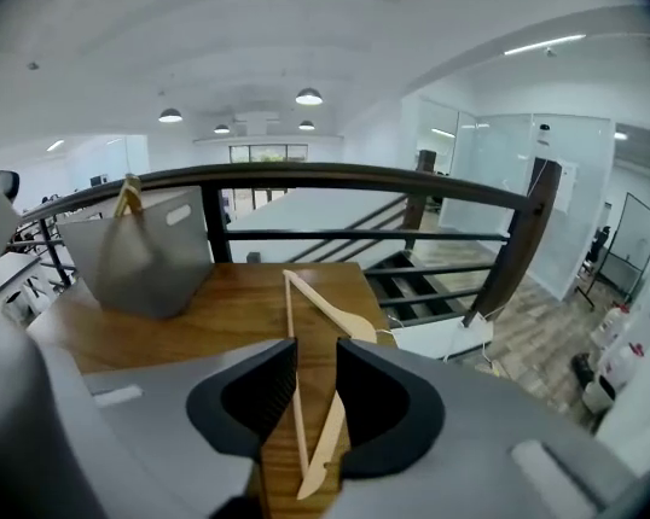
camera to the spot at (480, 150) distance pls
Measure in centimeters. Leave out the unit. 253.8
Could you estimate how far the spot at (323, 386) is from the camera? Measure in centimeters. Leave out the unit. 25.2
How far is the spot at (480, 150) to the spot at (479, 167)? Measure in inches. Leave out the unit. 13.1
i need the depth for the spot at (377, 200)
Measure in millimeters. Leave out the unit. 2097
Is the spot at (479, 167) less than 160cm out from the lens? no
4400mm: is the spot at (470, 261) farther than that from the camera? no
